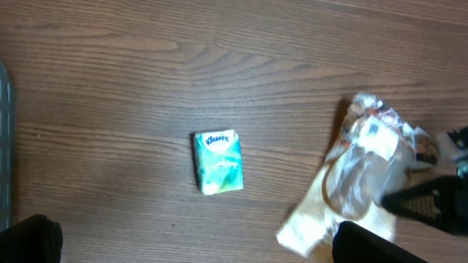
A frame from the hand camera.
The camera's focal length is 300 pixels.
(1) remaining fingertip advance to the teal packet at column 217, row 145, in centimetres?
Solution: That'd be 24.1 centimetres.
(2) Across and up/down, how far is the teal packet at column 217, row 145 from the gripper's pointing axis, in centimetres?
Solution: The gripper should go 2.8 centimetres to the right and 10.4 centimetres down.
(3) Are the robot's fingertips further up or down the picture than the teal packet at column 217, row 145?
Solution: In the picture, the robot's fingertips appear further down.
